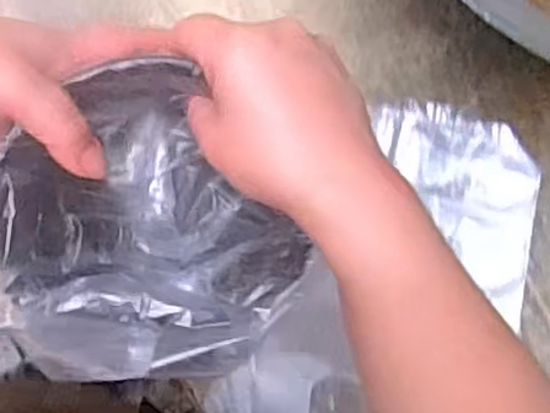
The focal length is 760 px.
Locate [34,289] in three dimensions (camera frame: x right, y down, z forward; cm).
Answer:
(-11.4, 3.9, 35.9)

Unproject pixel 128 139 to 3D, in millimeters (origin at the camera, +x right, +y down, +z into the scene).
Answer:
(-79, -36, 409)

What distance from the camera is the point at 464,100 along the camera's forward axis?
0.557 m

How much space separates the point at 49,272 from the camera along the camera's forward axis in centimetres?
36.1

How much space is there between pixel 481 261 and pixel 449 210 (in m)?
0.045

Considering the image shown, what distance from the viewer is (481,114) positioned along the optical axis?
558 millimetres

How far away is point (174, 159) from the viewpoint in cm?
40.7

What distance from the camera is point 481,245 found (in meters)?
0.568

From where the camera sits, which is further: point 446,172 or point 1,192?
point 446,172

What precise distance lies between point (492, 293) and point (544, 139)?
0.119 m

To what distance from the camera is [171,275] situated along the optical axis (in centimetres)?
39.2

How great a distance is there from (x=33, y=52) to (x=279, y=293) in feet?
0.510

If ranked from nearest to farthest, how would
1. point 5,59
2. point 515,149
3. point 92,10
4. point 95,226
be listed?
1. point 5,59
2. point 95,226
3. point 92,10
4. point 515,149

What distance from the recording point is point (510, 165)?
56.4cm

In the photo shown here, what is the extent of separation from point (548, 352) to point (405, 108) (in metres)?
0.215

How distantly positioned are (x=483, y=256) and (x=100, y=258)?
12.18 inches

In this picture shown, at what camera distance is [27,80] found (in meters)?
0.327

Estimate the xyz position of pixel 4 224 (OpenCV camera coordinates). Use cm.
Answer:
(-12.4, 0.8, 34.4)

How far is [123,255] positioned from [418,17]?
11.74 inches

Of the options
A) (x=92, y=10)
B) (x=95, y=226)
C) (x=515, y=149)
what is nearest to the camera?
(x=95, y=226)

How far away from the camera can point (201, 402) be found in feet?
1.735

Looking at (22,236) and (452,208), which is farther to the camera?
(452,208)

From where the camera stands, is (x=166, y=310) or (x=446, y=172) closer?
(x=166, y=310)
